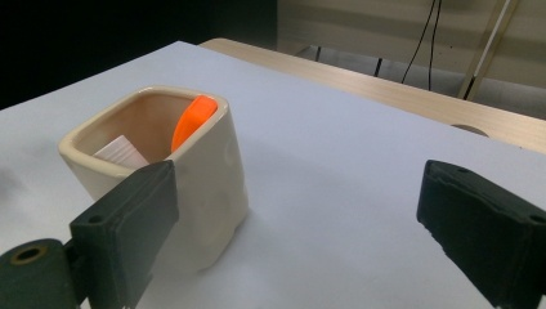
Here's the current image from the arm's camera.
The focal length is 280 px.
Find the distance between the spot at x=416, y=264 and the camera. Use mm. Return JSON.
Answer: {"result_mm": 197}
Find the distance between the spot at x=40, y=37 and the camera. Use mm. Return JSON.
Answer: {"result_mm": 721}
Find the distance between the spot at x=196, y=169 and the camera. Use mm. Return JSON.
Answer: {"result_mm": 153}
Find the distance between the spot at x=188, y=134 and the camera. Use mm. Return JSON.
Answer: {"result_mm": 166}
